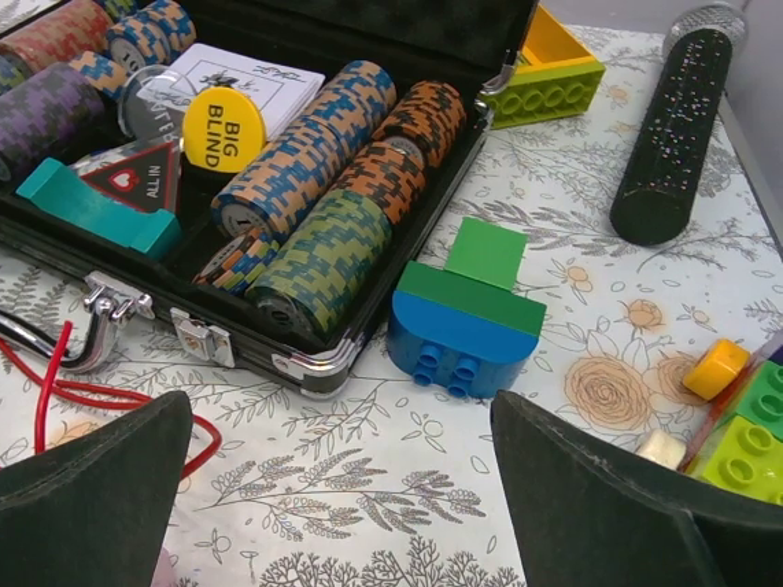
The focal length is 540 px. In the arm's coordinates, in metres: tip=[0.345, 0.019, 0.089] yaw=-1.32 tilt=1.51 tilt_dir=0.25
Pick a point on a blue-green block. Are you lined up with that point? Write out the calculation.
Blue-green block: at (465, 322)
Spot straight below the gripper: (332, 502)
Error right in the picture ≈ 0.054 m
Error up in the picture ≈ 0.065 m
Picture right, in the arm's axes = (cos(yaw), sin(yaw)) = (cos(-1.32), sin(-1.32)) = (0.248, -0.969)
Picture up, in the arm's axes = (-sin(yaw), cos(yaw)) = (0.969, 0.248)
Move = error right × picture right + error up × picture up = 0.054 × (0.248, -0.969) + 0.065 × (0.969, 0.248) = (0.076, -0.036) m
Goal = tip + move = (0.345, 0.019) + (0.076, -0.036) = (0.421, -0.017) m
Length of the move = √(0.076² + (-0.036)²) = 0.084 m
Lined up (within 0.02 m)? 0.084 ≥ 0.02, so no
